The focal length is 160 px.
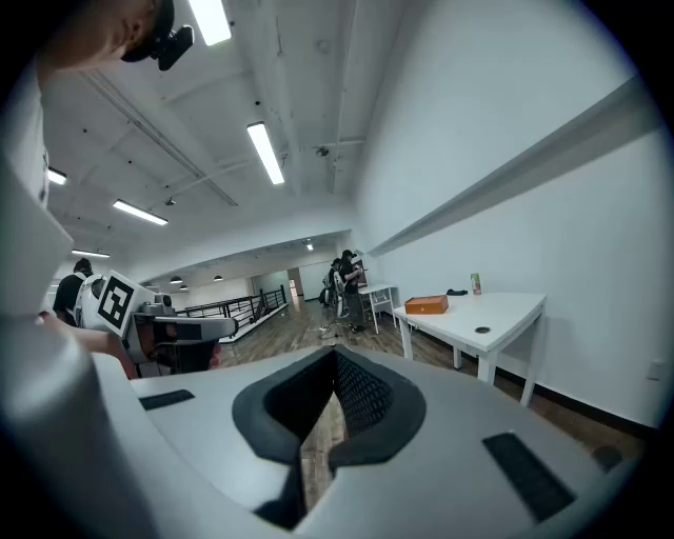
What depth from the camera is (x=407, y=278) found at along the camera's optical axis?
2286mm

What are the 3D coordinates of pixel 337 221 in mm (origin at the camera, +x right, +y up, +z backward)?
(60, 1092, -3667)

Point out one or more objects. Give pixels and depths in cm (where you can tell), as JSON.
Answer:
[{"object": "box", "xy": [428, 304], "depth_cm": 86.4}, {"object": "table", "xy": [495, 315]}]

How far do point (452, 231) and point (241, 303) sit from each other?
5.177 meters

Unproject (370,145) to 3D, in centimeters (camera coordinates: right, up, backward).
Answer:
(52.7, 183.1, -201.7)

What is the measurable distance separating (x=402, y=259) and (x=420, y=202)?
1.091 metres

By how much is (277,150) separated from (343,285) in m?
2.590

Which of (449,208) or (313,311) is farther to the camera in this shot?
(313,311)

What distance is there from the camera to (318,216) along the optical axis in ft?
11.963

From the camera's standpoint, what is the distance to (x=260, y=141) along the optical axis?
1515mm

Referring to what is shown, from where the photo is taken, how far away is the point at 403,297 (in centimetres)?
250.3

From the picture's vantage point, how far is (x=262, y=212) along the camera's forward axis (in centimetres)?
354.5

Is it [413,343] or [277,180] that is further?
[277,180]

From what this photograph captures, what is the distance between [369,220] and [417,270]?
4.570 ft

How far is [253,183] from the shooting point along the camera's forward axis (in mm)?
2897

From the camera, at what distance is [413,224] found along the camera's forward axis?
1.677 metres

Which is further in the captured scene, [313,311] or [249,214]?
[313,311]

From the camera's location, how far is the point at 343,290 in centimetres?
284.8
